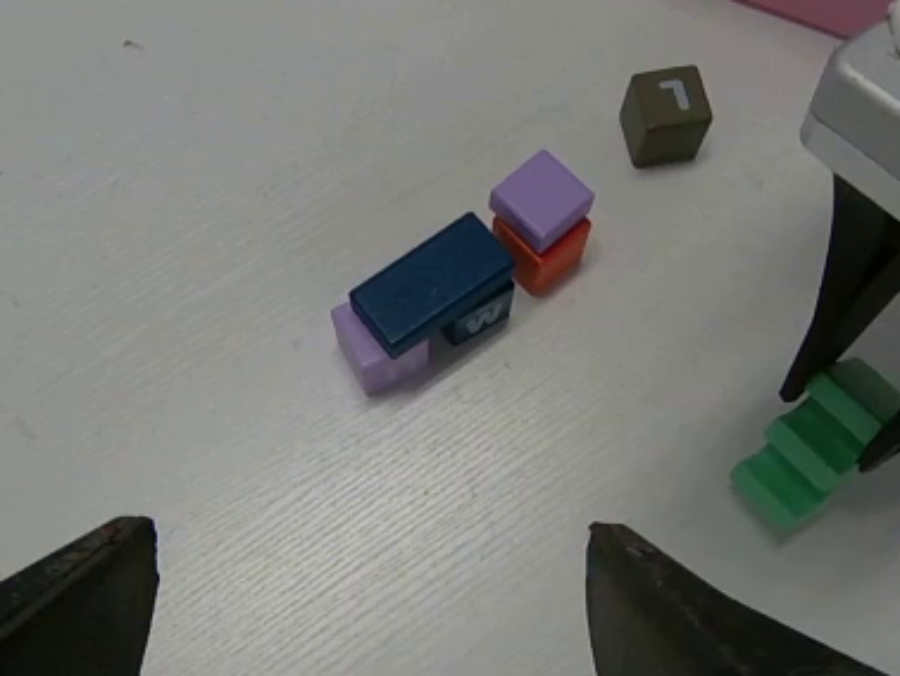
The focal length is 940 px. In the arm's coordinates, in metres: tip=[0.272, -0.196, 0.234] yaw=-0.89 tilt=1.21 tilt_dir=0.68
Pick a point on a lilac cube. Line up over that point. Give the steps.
Lilac cube: pixel (377, 370)
Spot straight below the gripper: (387, 667)
Error right in the image ≈ -0.005 m
Error up in the image ≈ 0.112 m
Image right, in the arm's axes = (cos(yaw), sin(yaw)) = (cos(-0.89), sin(-0.89)) = (0.629, -0.777)
Image up, in the arm's axes = (-sin(yaw), cos(yaw)) = (0.777, 0.629)
Move = error right * image right + error up * image up = -0.005 * (0.629, -0.777) + 0.112 * (0.777, 0.629) = (0.084, 0.074) m
New position = tip + move = (0.272, -0.196) + (0.084, 0.074) = (0.356, -0.122) m
Distance to move = sqrt(0.084^2 + 0.074^2) = 0.112 m
Already lined up (within 0.02 m)? 0.112 >= 0.02, so no
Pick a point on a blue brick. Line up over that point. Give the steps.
Blue brick: pixel (455, 272)
Spot straight below the gripper: (387, 667)
Error right in the image ≈ 0.025 m
Error up in the image ≈ 0.143 m
Image right, in the arm's axes = (cos(yaw), sin(yaw)) = (cos(-0.89), sin(-0.89)) = (0.629, -0.777)
Image up, in the arm's axes = (-sin(yaw), cos(yaw)) = (0.777, 0.629)
Move = error right * image right + error up * image up = 0.025 * (0.629, -0.777) + 0.143 * (0.777, 0.629) = (0.127, 0.071) m
New position = tip + move = (0.272, -0.196) + (0.127, 0.071) = (0.399, -0.125) m
Distance to move = sqrt(0.127^2 + 0.071^2) = 0.145 m
Already lined up (within 0.02 m)? 0.145 >= 0.02, so no
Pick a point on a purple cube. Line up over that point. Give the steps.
Purple cube: pixel (541, 201)
Spot straight below the gripper: (387, 667)
Error right in the image ≈ 0.059 m
Error up in the image ≈ 0.175 m
Image right, in the arm's axes = (cos(yaw), sin(yaw)) = (cos(-0.89), sin(-0.89)) = (0.629, -0.777)
Image up, in the arm's axes = (-sin(yaw), cos(yaw)) = (0.777, 0.629)
Move = error right * image right + error up * image up = 0.059 * (0.629, -0.777) + 0.175 * (0.777, 0.629) = (0.173, 0.064) m
New position = tip + move = (0.272, -0.196) + (0.173, 0.064) = (0.445, -0.132) m
Distance to move = sqrt(0.173^2 + 0.064^2) = 0.184 m
Already lined up (within 0.02 m)? 0.184 >= 0.02, so no
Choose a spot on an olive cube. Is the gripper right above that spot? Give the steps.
Olive cube: pixel (667, 113)
Spot straight below the gripper: (387, 667)
Error right in the image ≈ 0.116 m
Error up in the image ≈ 0.226 m
Image right, in the arm's axes = (cos(yaw), sin(yaw)) = (cos(-0.89), sin(-0.89)) = (0.629, -0.777)
Image up, in the arm's axes = (-sin(yaw), cos(yaw)) = (0.777, 0.629)
Move = error right * image right + error up * image up = 0.116 * (0.629, -0.777) + 0.226 * (0.777, 0.629) = (0.249, 0.052) m
New position = tip + move = (0.272, -0.196) + (0.249, 0.052) = (0.521, -0.144) m
Distance to move = sqrt(0.249^2 + 0.052^2) = 0.254 m
Lined up (within 0.02 m)? 0.254 >= 0.02, so no
